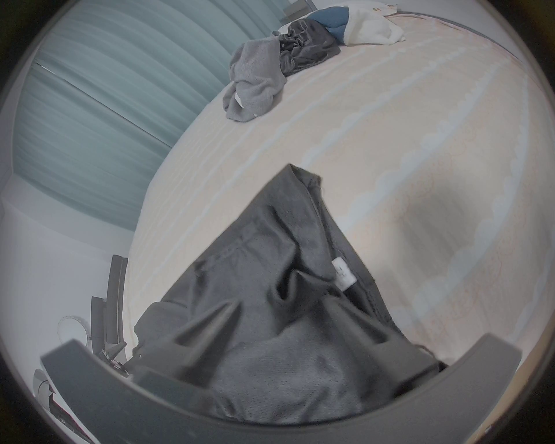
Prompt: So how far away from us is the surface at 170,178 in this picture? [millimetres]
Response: The surface at 170,178 appears at a camera distance of 516 millimeters.

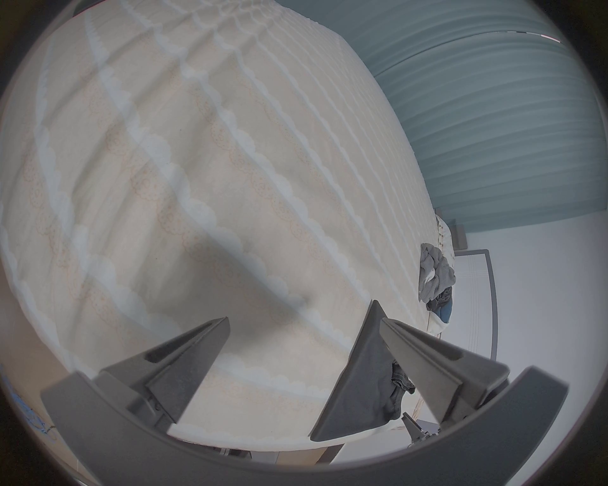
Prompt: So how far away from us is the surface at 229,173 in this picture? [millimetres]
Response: The surface at 229,173 appears at a camera distance of 123 millimeters.

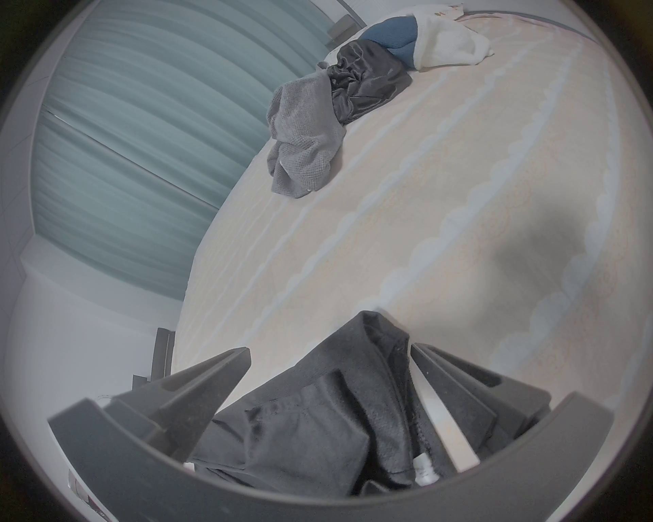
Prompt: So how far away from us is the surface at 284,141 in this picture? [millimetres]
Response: The surface at 284,141 appears at a camera distance of 213 millimeters.

